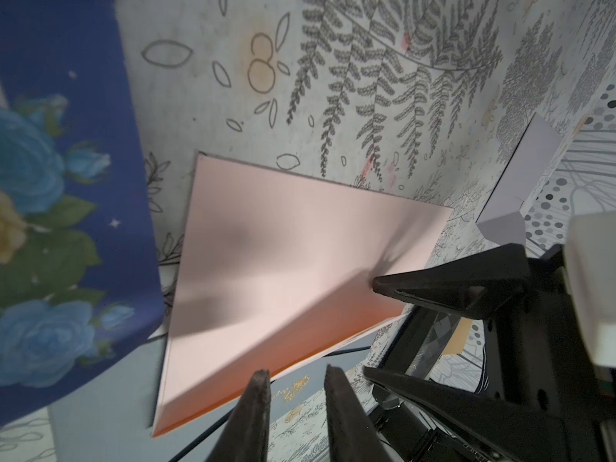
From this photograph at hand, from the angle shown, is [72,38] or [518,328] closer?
[72,38]

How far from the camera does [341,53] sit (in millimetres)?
87

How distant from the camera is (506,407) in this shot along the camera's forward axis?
11.3cm

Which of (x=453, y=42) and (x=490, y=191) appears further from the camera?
(x=490, y=191)

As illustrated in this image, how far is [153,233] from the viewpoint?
69 millimetres

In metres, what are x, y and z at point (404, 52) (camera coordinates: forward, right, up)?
(0.107, 0.038, 0.067)

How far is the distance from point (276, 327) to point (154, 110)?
103mm

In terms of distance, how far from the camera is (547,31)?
188 millimetres

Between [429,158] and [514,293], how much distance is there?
83 mm

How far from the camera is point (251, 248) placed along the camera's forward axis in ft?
0.32

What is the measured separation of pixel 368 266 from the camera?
16.9 centimetres

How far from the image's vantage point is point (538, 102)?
250mm

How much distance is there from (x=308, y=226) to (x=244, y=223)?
0.105ft

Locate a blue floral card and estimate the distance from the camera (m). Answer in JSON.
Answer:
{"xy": [20, 201], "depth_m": 0.048}

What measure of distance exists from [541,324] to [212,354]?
0.15m

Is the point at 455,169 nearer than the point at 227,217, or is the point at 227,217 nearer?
the point at 227,217

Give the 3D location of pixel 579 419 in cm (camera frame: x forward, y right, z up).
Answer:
(10.4, 10.3, -6.7)

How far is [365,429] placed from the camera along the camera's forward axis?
0.07 m
